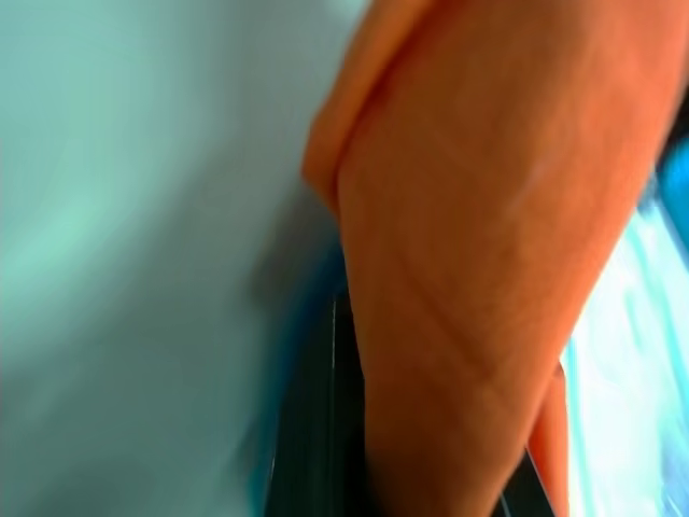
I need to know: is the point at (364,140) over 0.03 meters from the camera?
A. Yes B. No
A. Yes
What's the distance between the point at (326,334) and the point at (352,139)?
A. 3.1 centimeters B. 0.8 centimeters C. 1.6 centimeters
A. 3.1 centimeters
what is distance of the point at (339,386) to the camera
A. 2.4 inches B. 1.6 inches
A. 2.4 inches
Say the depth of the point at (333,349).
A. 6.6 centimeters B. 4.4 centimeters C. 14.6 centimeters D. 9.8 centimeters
A. 6.6 centimeters
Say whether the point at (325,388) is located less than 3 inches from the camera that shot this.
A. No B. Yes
B. Yes
